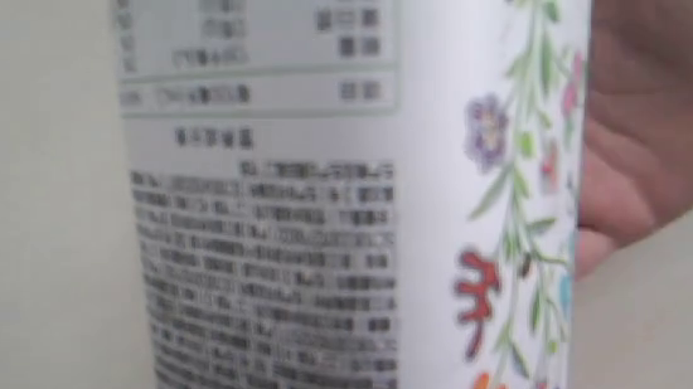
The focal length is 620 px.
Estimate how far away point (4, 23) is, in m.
0.27
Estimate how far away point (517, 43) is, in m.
0.07
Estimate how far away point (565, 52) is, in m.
0.08
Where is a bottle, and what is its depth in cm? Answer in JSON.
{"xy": [354, 169], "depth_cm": 7.0}
